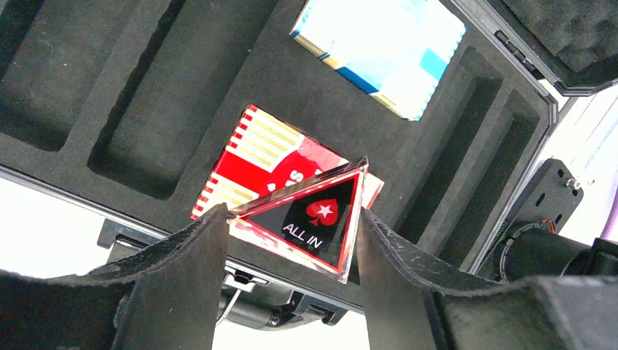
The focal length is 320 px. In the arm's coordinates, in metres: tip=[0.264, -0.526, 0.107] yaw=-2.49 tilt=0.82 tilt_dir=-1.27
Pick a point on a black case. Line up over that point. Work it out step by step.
Black case: at (134, 76)
Where the gripper would land: (277, 200)
Gap right in the picture ≈ -0.071 m
Gap up in the picture ≈ 0.064 m
Picture right, in the arm's axes = (cos(yaw), sin(yaw)) = (cos(-2.49), sin(-2.49)) = (-0.795, -0.606)
Picture up, in the arm's axes = (-sin(yaw), cos(yaw)) = (0.606, -0.795)
Move = gap right * picture right + gap up * picture up = -0.071 * (-0.795, -0.606) + 0.064 * (0.606, -0.795) = (0.095, -0.008) m
New position = tip + move = (0.264, -0.526) + (0.095, -0.008) = (0.359, -0.534) m
Distance to move = sqrt(0.095^2 + (-0.008)^2) = 0.095 m
Lined up to begin with (within 0.02 m)? 0.095 >= 0.02, so no
